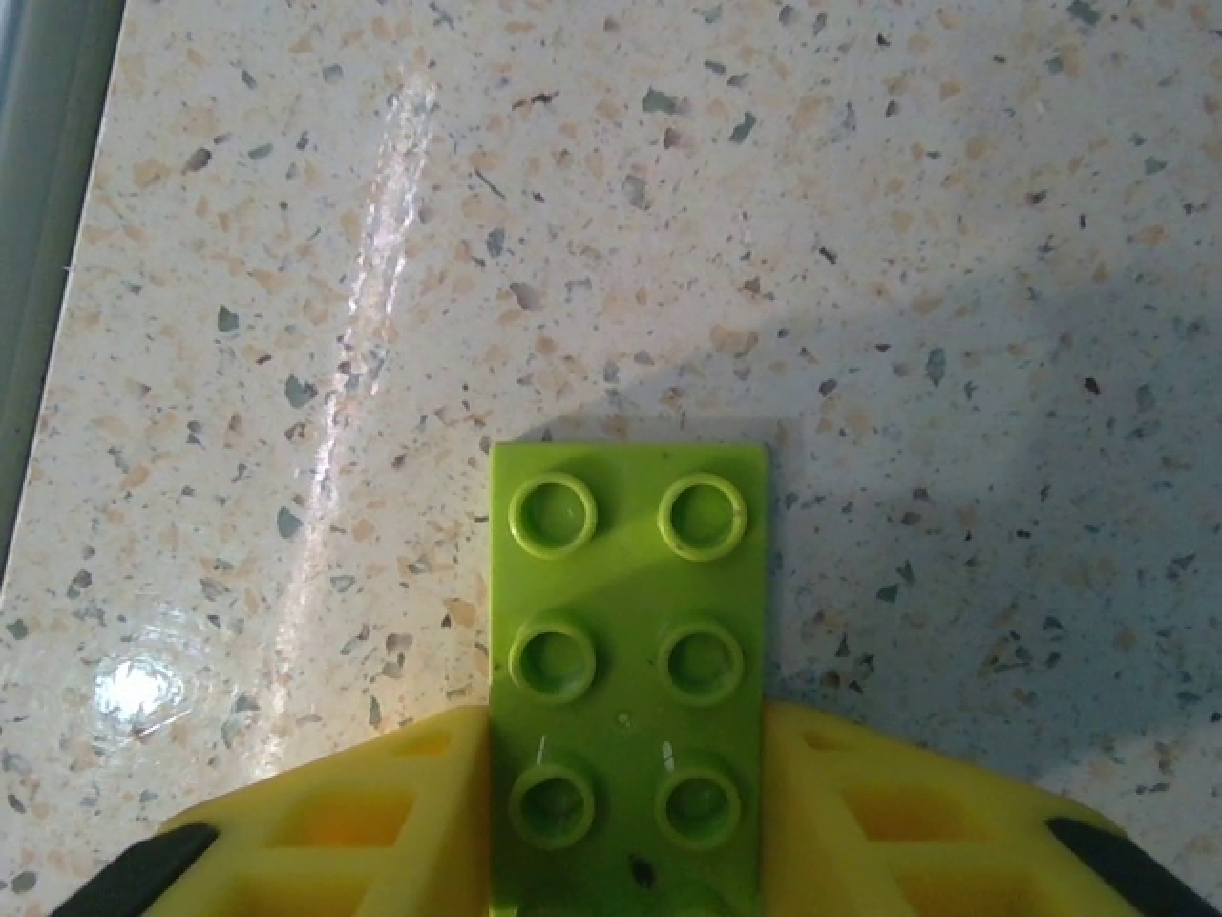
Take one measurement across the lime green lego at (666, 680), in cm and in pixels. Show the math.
Physical span ≈ 3.0 cm
Edges: (491, 679), (761, 682)
Span in the image = √((761 - 491)² + (682 - 679)²) = 270 px
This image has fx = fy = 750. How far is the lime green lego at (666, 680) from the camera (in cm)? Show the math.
Distance from the camera = focal length × physical span / span in the image = 750 × 3.0 / 270 = 8.3 cm
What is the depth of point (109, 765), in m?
0.095
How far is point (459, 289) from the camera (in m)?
0.093
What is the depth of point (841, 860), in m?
0.058
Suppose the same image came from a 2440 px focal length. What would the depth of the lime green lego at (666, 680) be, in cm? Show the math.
Distance from the camera = focal length × physical span / span in the image = 2440 × 3.0 / 270 = 27.1 cm
